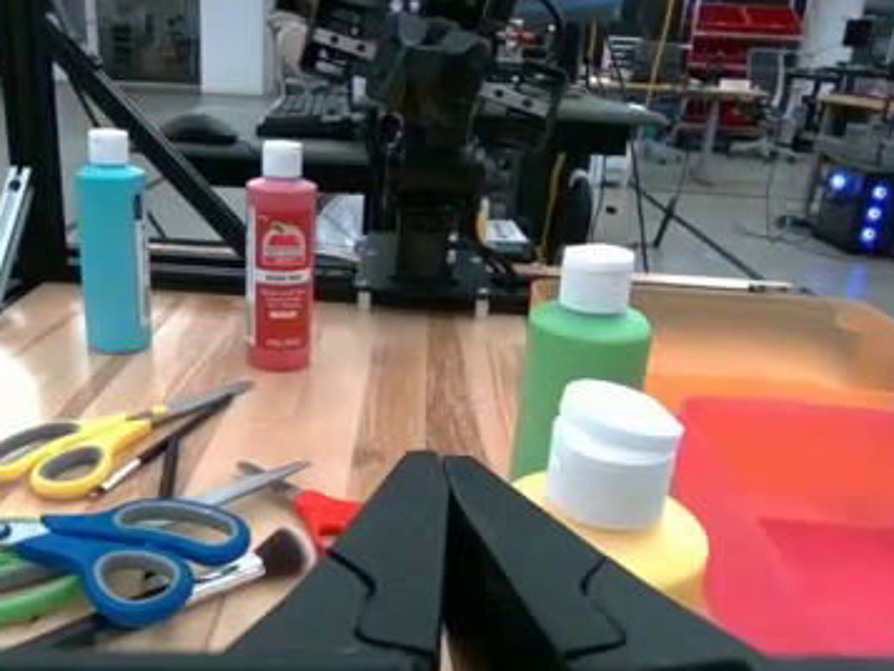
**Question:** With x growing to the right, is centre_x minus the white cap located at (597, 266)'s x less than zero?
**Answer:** yes

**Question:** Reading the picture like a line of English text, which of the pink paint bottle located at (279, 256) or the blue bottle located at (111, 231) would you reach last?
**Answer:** the pink paint bottle

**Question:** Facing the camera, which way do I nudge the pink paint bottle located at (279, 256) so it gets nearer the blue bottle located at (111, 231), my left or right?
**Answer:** right

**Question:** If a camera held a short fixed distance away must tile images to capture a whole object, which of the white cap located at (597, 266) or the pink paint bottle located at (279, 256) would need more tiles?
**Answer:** the pink paint bottle

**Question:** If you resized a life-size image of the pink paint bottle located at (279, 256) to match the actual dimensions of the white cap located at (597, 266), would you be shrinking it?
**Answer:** yes

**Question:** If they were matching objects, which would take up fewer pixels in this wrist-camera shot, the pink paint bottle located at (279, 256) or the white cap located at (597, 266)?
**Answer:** the pink paint bottle

